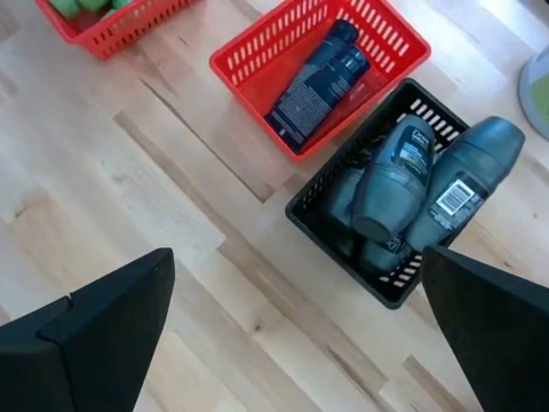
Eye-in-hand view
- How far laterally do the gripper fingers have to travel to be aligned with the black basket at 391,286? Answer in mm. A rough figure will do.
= 84 right
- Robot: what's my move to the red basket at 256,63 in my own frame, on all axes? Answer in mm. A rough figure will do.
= 25 left; 57 up; 265 forward
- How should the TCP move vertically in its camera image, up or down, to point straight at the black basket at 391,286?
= down
